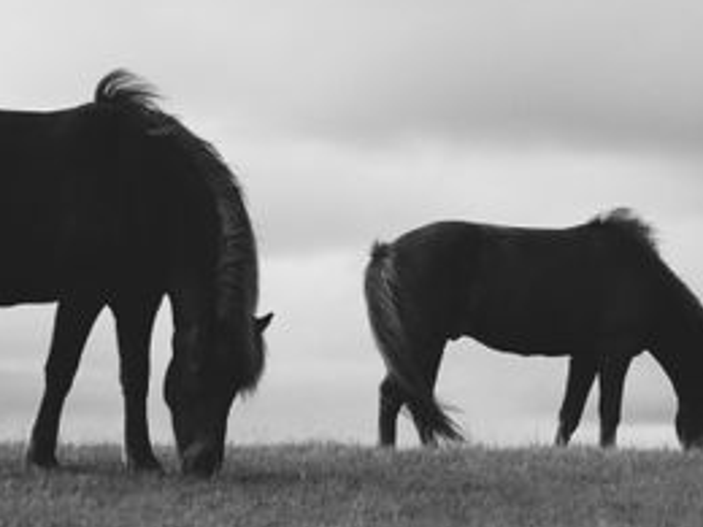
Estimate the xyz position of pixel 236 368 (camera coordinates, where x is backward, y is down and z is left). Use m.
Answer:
(-13.59, 0.78, 0.85)

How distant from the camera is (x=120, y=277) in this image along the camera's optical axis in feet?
46.7

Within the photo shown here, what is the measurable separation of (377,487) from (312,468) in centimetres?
144

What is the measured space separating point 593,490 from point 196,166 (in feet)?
13.2

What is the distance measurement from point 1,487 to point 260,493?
189 cm

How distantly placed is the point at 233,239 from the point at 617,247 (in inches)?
329

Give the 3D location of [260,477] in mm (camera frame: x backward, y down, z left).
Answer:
(-14470, 1684, 713)

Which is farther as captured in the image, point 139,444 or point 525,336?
point 525,336

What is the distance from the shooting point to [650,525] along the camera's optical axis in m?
13.2

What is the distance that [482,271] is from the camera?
20.9 meters

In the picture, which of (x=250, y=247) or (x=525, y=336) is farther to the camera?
(x=525, y=336)

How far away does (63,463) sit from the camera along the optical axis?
15008 millimetres

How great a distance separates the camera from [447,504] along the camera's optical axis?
13.6 m

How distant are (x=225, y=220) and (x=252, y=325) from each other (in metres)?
0.94

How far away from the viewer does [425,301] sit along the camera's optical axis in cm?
2058

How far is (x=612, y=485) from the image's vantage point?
1459 centimetres

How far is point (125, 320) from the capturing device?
47.3 ft

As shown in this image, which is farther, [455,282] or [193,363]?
[455,282]

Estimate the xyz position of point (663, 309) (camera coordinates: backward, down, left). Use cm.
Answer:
(-2147, 54, -368)

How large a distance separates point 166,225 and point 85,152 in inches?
33.3

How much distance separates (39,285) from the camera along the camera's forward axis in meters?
14.2
